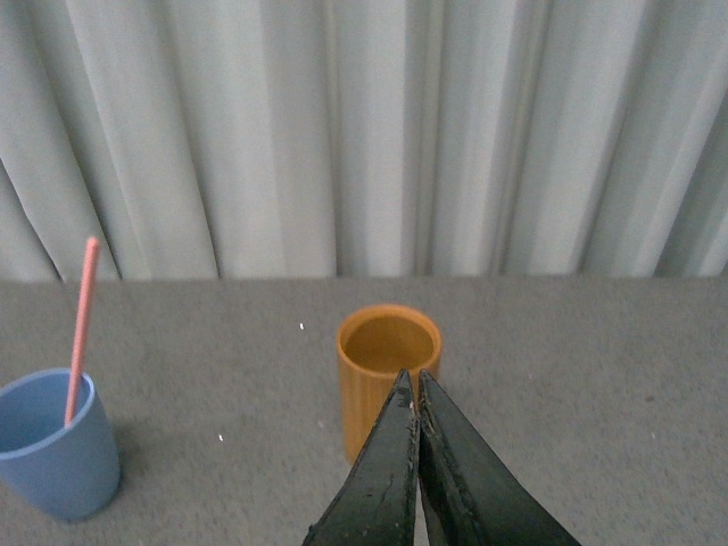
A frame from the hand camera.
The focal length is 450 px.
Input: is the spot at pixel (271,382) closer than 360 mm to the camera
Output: No
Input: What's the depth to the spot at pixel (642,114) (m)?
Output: That's 0.574 m.
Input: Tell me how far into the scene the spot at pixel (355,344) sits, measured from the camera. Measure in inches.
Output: I'd say 14.3 in.
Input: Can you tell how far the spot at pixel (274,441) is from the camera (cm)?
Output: Its depth is about 41.3 cm.
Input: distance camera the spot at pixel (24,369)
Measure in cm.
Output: Roughly 49.6 cm from the viewpoint.
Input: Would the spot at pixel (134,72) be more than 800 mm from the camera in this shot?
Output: No
